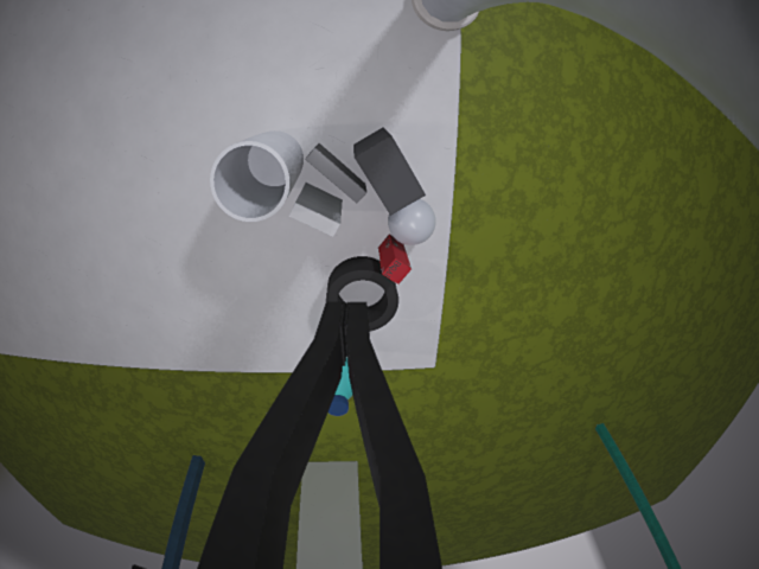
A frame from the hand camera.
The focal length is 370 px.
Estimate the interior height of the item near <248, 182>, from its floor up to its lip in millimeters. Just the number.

133

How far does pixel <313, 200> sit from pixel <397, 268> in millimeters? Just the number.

137

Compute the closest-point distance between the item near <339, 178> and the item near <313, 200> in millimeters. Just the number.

20

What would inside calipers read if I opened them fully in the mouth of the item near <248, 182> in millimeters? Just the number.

79

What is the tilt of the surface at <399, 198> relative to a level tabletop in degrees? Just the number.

0

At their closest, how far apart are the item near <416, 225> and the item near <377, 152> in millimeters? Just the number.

17

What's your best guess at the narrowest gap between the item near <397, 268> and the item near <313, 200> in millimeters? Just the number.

83

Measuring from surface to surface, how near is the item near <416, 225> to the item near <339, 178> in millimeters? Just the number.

44

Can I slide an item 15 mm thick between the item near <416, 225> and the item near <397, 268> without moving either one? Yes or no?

No.

